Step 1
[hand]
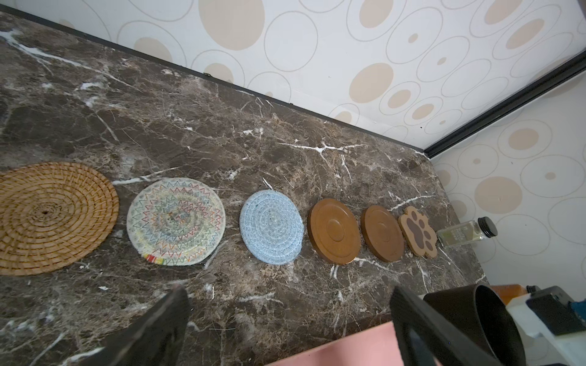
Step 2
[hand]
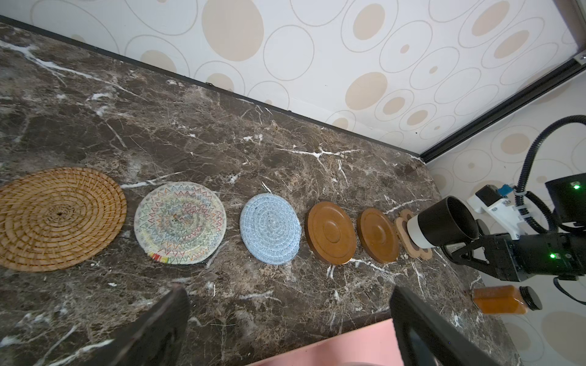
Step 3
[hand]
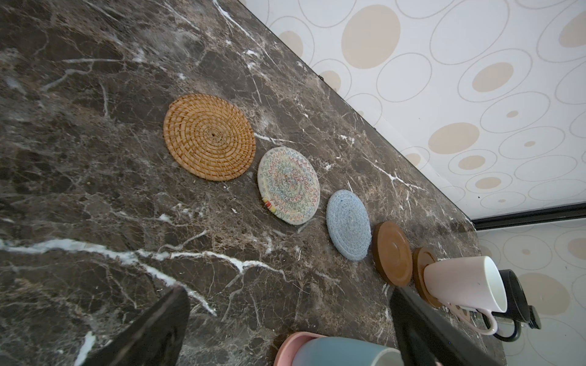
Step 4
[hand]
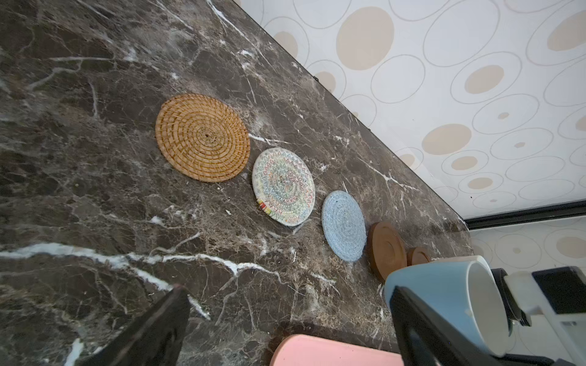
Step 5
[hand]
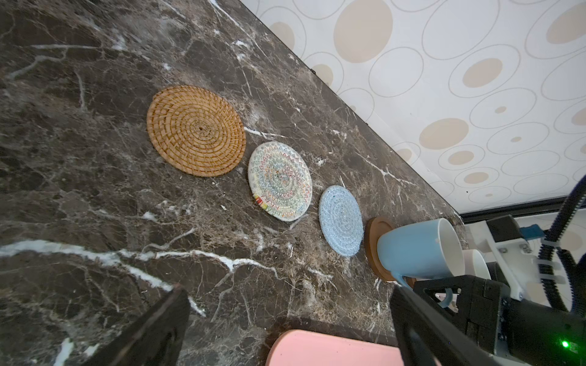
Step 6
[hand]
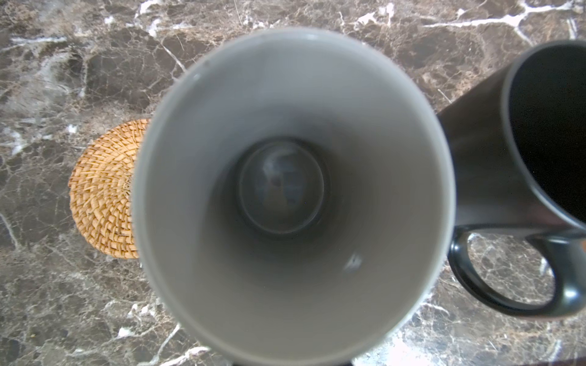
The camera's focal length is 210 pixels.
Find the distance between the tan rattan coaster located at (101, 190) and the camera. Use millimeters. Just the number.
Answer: 165
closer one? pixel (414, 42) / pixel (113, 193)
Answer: pixel (113, 193)
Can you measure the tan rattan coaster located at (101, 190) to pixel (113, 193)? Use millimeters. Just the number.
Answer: 10
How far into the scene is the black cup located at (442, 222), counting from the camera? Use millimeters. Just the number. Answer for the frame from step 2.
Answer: 412
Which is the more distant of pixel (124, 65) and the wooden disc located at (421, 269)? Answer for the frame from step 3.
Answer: wooden disc located at (421, 269)
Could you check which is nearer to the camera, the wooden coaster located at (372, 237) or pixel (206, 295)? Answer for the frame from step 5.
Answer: pixel (206, 295)
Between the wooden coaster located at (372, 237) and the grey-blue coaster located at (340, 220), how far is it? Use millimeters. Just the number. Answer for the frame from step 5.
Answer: 82
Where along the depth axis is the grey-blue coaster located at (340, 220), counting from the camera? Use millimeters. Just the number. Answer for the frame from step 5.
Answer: 334
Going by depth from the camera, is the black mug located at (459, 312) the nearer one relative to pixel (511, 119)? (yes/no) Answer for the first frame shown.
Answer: Yes
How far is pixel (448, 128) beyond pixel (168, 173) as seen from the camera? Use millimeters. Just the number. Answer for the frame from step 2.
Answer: 397
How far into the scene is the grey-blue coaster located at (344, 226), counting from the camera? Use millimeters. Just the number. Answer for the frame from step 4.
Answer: 336
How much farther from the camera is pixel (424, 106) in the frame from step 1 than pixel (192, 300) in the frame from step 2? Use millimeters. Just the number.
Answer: 353
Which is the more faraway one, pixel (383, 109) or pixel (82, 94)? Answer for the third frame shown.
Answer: pixel (383, 109)
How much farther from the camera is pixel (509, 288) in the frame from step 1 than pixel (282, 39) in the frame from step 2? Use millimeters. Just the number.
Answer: 64
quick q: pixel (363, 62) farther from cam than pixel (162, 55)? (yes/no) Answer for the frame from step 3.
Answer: Yes
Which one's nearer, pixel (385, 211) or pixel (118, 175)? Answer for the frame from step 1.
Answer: pixel (118, 175)
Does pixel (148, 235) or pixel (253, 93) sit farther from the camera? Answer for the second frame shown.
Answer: pixel (253, 93)
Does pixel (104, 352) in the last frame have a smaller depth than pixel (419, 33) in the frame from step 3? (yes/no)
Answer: Yes
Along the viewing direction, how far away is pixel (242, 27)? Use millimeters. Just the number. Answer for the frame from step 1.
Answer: 358
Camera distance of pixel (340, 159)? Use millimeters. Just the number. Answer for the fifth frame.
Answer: 393
